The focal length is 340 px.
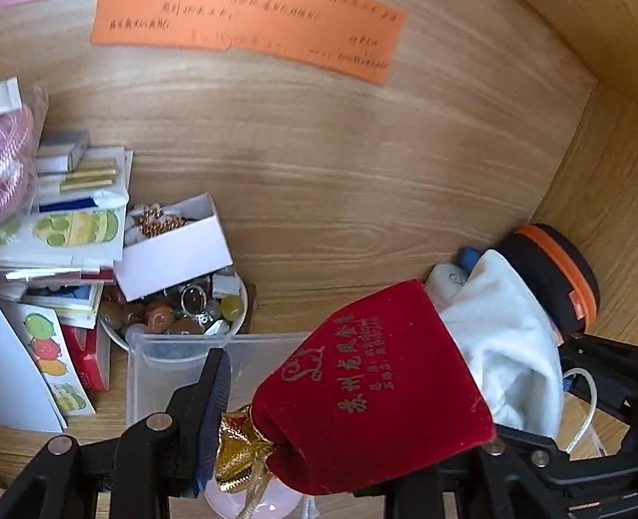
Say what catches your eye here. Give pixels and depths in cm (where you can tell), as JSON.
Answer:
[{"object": "orange note", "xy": [248, 16], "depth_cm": 17.0}, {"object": "clear plastic bin", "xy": [190, 356]}]

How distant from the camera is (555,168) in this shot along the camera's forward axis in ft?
1.229

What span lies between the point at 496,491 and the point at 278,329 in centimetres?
25.6

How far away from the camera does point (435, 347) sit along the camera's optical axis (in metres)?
0.085

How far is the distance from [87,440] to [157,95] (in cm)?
23.4

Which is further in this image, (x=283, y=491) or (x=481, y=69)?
(x=481, y=69)

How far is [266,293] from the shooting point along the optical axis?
1.061 feet

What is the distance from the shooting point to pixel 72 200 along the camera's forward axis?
0.137 m

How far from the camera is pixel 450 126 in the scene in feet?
0.926

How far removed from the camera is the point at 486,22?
0.710 feet

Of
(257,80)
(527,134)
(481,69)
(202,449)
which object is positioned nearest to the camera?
(202,449)

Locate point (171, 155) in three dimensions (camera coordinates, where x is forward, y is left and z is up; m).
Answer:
(0.213, 0.100, 0.073)

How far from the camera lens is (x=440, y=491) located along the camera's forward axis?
54mm

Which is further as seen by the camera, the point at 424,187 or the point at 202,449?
the point at 424,187

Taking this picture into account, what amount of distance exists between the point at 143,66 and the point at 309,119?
0.401ft

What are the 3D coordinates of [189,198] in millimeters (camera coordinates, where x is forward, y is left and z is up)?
(239, 96, 46)

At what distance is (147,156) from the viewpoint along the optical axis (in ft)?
0.674

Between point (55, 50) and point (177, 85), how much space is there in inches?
3.46
